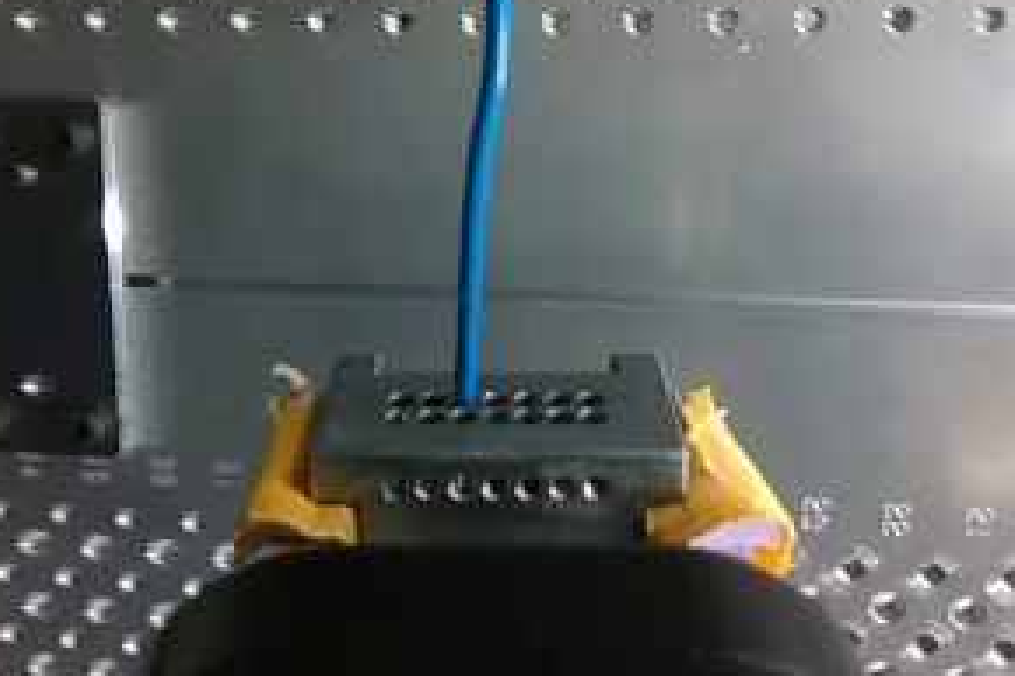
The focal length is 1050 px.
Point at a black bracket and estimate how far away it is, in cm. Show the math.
Position in the image: (33, 260)
Edges: (29, 101), (36, 448)
Span in pixels = √((36 − 29)² + (448 − 101)²) = 347 px
True span ≈ 9.7 cm
Depth = focal length × true span ÷ span in pixels = 1050 × 9.7 ÷ 347 = 29.4 cm
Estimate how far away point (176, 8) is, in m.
0.274
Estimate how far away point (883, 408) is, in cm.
26.6
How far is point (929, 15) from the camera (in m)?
0.247
